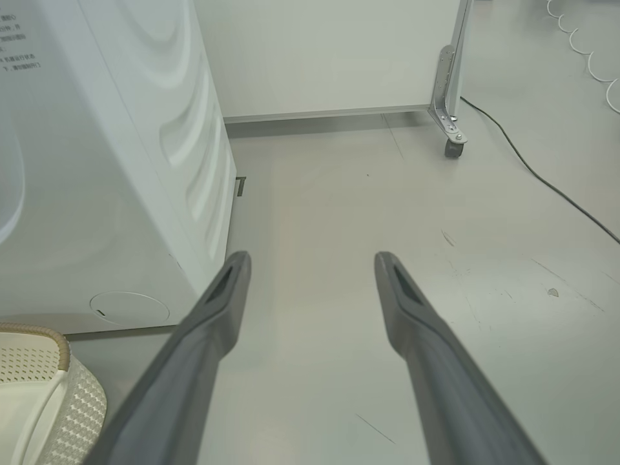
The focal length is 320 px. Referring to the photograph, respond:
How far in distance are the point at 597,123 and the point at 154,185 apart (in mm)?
1275

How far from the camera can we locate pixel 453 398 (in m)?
0.061

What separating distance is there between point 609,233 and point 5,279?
1.071 meters

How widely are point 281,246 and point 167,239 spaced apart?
0.322 m

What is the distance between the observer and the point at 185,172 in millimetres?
460

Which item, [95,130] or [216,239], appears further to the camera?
[216,239]

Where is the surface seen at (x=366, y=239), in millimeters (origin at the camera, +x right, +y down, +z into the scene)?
(116, 15, 685)

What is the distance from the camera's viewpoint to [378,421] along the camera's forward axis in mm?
430

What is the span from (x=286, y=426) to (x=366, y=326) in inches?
8.11

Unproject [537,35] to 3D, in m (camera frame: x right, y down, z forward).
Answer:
(1.128, -0.985, 1.640)

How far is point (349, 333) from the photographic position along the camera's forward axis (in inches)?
20.87

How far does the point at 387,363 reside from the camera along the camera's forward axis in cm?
49.1

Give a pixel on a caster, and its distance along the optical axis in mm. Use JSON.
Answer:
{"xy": [454, 148], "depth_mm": 854}

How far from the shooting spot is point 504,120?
1.029 meters

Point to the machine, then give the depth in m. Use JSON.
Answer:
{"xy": [113, 162], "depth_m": 0.292}

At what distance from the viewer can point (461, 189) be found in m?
0.795

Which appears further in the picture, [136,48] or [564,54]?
[564,54]

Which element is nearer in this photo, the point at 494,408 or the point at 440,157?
the point at 494,408

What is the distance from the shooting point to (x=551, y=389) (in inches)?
17.93
